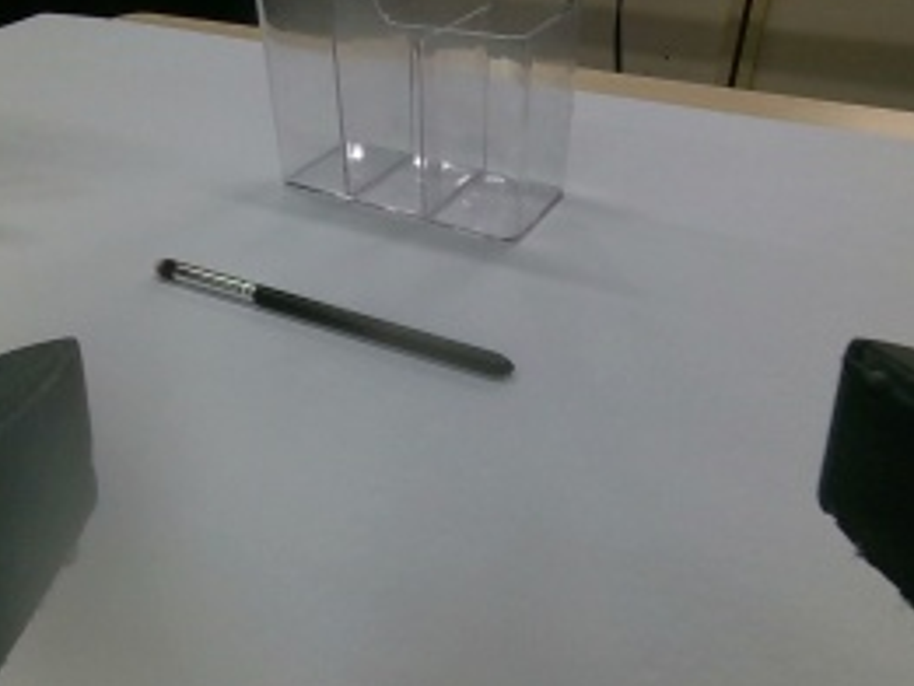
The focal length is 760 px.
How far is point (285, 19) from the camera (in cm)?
32.0
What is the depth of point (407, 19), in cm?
34.4
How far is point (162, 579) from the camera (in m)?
0.195
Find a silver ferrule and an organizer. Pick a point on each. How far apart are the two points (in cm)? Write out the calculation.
Silver ferrule: at (190, 274), depth ≈ 30.4 cm
Organizer: at (421, 36), depth ≈ 28.6 cm
Difference in the image plane ≈ 12.8 cm
Depth difference = 30.4 − 28.6 = 1.8 cm
Distance = √(difference in the image plane² + depth difference²) = √(12.8² + 1.8²) = 12.9 cm
